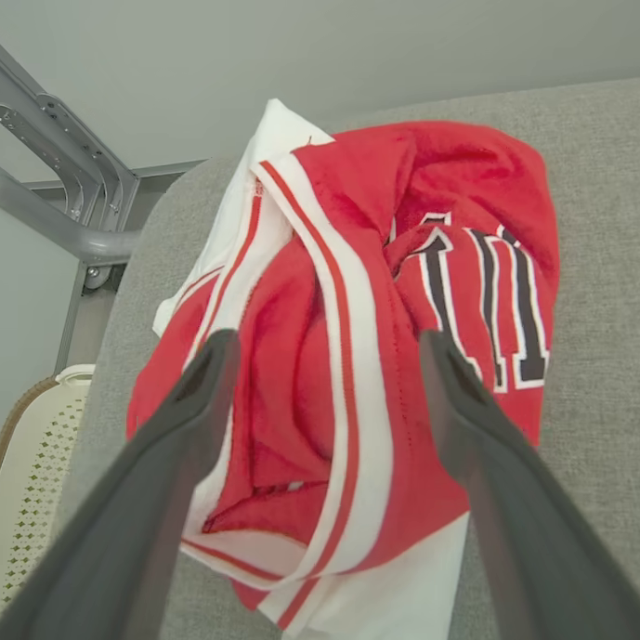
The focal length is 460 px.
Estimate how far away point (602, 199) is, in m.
0.19
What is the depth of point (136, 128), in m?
0.63
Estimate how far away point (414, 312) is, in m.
0.13
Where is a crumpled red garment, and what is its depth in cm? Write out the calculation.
Location: (463, 185)
Edges: (252, 610), (456, 122)
Apparent size = sqrt((456 - 252)^2 + (610 - 122)^2) = 529 px
Real size ≈ 20.5 cm
Distance = focal length * real size / apparent size = 460 * 20.5 / 529 = 17.8 cm
